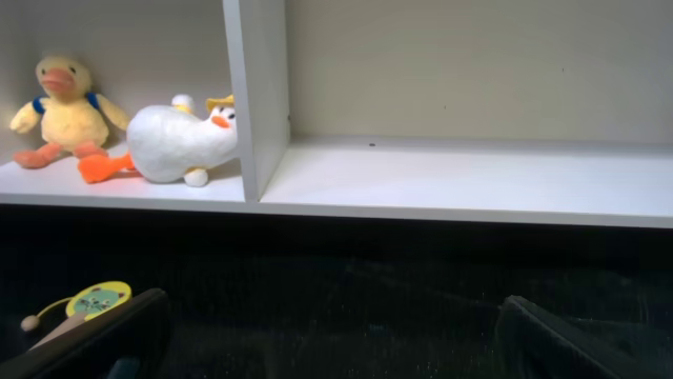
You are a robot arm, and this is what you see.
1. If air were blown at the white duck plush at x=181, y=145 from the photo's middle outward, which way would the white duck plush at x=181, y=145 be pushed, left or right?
Left
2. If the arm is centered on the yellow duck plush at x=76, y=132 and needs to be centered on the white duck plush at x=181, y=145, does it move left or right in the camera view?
Right
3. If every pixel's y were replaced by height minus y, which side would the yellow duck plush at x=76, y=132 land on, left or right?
Left
